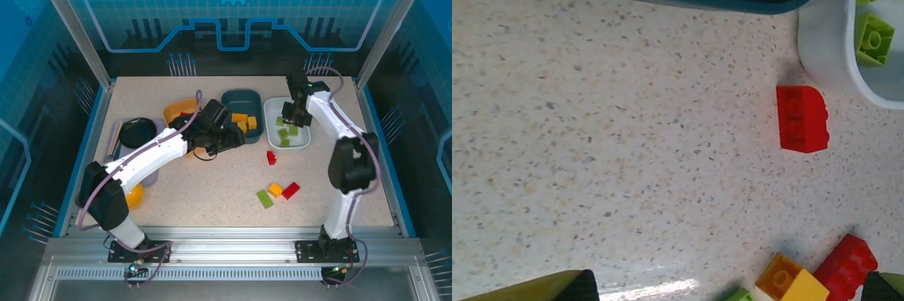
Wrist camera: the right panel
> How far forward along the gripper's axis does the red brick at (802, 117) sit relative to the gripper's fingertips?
Estimated 19.3 cm.
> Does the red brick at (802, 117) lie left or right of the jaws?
My answer: right.
